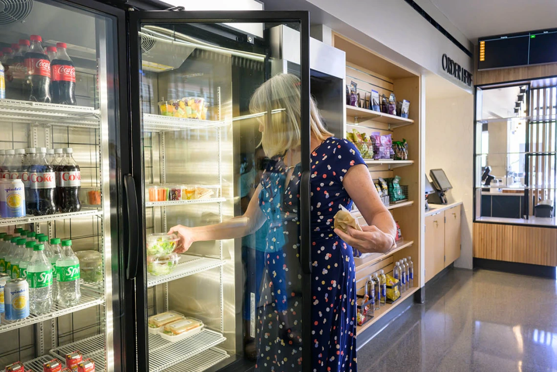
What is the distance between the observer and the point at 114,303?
1555mm

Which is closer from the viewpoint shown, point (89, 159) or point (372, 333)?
point (89, 159)

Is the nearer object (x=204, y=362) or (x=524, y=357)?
(x=204, y=362)

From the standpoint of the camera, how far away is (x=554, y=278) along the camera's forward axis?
533 cm

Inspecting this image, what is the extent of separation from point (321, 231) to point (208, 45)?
0.89 m

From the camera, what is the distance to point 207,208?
5.75 ft

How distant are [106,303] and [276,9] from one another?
195 cm

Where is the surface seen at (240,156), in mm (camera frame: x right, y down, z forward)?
(-160, -124, 1696)

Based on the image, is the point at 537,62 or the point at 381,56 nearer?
the point at 381,56

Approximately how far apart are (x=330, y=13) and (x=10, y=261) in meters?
2.19

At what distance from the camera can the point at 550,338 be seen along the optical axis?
3.40 meters

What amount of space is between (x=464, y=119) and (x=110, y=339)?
5.78 m

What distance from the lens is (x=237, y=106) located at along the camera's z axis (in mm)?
1687

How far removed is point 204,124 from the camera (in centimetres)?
175

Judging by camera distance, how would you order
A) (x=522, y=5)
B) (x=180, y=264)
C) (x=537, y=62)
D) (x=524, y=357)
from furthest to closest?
(x=537, y=62) > (x=522, y=5) > (x=524, y=357) > (x=180, y=264)

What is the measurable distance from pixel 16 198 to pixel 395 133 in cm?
393

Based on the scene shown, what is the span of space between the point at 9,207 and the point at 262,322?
1.08 m

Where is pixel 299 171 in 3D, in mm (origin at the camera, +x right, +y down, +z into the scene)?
(82, -55, 1554)

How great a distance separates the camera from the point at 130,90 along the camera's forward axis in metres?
1.46

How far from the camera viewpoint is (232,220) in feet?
5.65

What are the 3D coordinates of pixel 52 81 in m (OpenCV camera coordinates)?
(-0.88, -0.41, 1.57)

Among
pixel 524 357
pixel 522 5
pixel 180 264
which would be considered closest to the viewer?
pixel 180 264

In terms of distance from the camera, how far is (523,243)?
5523mm
